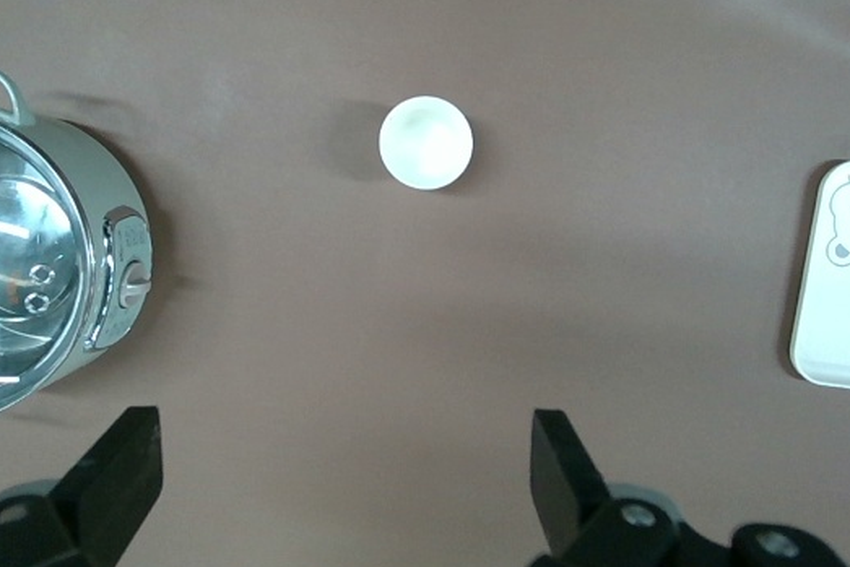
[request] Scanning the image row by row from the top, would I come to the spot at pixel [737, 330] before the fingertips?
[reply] yes
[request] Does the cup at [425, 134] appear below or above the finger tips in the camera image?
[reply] above
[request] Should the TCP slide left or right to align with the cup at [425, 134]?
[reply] right
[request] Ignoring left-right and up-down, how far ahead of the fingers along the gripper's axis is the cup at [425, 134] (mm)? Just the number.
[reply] 373
